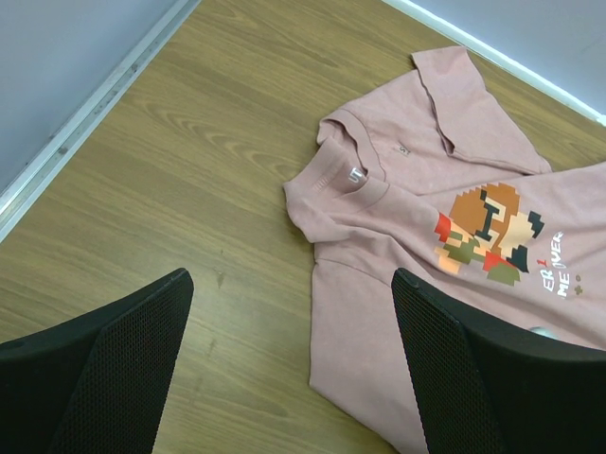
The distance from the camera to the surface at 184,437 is 11.3 in.
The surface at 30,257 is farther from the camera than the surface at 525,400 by 9.4 in.
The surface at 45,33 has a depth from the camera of 12.9 in.
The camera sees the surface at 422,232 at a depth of 14.5 in.
